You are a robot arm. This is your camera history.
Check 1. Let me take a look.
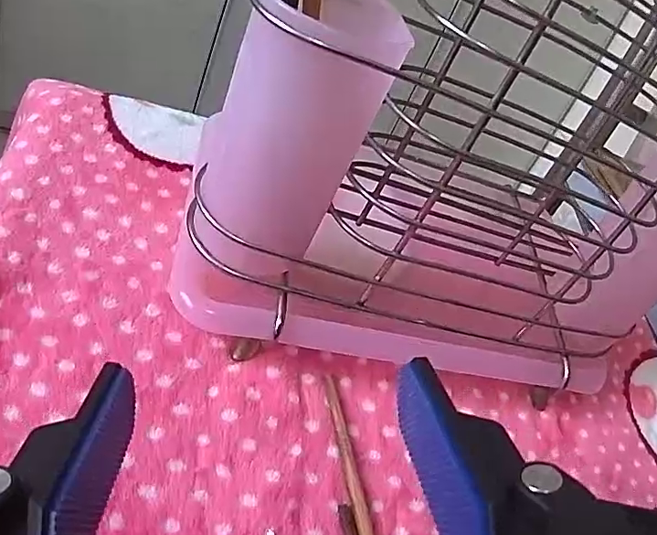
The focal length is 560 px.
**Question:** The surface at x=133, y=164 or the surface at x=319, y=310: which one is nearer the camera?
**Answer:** The surface at x=319, y=310.

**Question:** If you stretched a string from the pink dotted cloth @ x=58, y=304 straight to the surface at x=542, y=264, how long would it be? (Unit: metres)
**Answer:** 0.288 metres.

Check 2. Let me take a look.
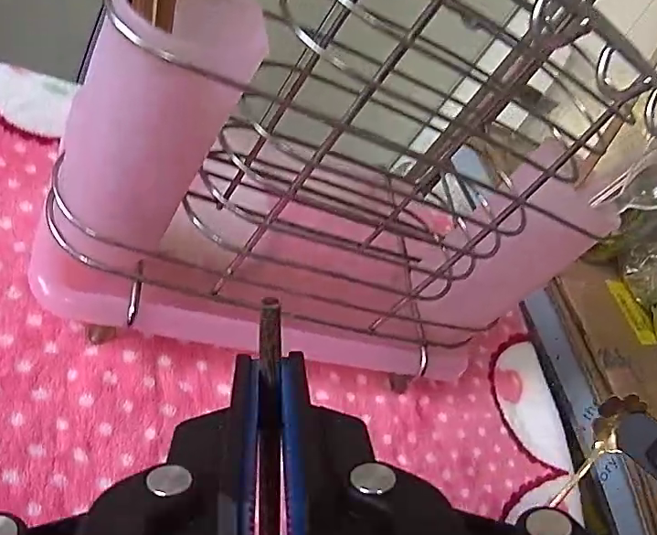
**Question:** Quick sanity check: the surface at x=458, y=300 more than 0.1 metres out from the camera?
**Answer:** Yes.

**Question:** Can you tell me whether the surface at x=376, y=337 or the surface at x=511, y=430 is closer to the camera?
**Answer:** The surface at x=376, y=337.

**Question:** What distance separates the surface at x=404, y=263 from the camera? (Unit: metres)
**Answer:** 0.361 metres.

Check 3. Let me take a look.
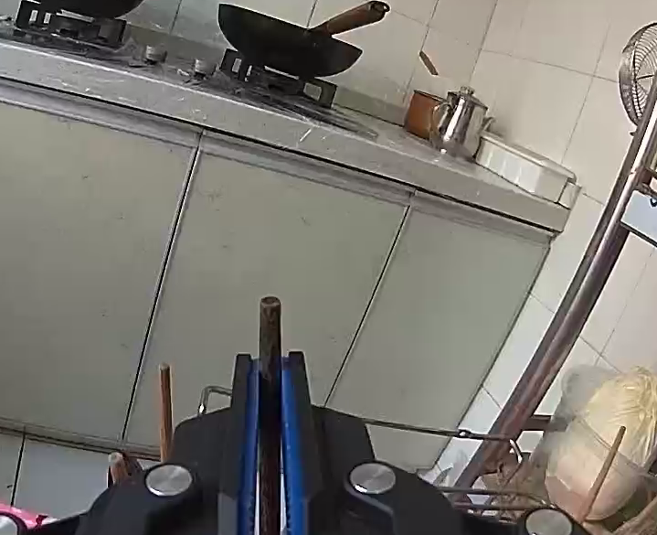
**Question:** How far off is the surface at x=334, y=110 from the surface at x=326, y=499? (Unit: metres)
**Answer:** 1.172 metres.

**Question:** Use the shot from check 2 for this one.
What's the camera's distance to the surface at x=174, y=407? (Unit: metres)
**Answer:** 0.267 metres.

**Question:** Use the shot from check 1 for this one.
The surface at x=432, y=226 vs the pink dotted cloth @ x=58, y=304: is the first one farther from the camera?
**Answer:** Yes.

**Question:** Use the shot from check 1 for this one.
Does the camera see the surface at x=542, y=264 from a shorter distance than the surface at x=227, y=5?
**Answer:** Yes.

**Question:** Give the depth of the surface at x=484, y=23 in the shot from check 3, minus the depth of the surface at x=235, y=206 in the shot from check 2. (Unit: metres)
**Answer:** 1.180 metres.

